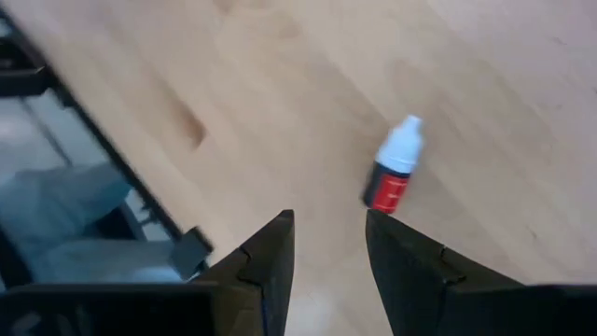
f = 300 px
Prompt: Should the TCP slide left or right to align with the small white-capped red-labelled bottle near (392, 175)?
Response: right

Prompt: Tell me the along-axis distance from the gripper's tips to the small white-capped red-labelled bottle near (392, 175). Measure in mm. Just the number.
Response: 36

